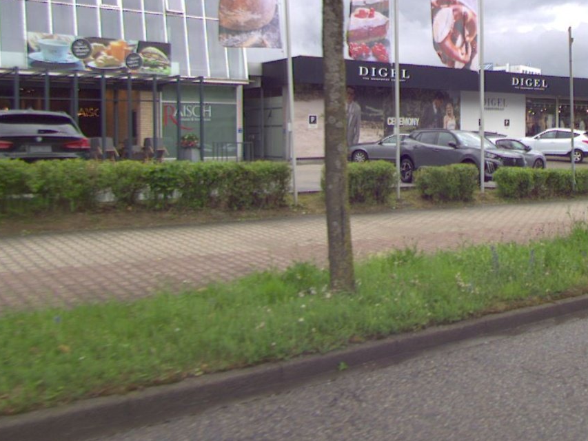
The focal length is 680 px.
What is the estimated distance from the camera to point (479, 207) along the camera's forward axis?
45.8 feet

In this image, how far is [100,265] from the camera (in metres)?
7.97

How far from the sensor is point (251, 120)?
33408 millimetres

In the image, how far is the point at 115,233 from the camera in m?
10.1

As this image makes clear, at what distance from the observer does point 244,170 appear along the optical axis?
40.0 feet

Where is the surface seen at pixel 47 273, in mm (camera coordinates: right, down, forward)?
(-2460, 496, 7629)

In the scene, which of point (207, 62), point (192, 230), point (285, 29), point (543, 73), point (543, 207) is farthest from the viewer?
point (543, 73)

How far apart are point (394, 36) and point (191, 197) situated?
17.3 ft

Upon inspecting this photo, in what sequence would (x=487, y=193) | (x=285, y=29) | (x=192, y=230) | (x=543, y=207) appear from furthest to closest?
(x=487, y=193) → (x=543, y=207) → (x=285, y=29) → (x=192, y=230)

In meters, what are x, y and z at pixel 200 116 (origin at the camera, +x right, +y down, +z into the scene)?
(-3.84, -4.27, 29.72)

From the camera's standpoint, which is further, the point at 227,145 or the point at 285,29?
the point at 227,145

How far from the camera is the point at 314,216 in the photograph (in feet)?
40.3

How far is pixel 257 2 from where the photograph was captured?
1228 centimetres

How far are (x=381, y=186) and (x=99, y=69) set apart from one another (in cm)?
1629

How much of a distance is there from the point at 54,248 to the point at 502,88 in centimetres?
2903

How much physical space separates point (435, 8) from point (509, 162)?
14.8 feet

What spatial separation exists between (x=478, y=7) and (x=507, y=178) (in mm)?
3886

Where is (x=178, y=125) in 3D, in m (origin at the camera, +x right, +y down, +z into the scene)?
(-3.90, -3.20, 24.61)

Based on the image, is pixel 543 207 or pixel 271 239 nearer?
pixel 271 239

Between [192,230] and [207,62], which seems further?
[207,62]

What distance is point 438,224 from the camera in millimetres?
11314

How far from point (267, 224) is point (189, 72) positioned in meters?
18.4

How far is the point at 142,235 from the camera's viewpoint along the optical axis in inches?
389
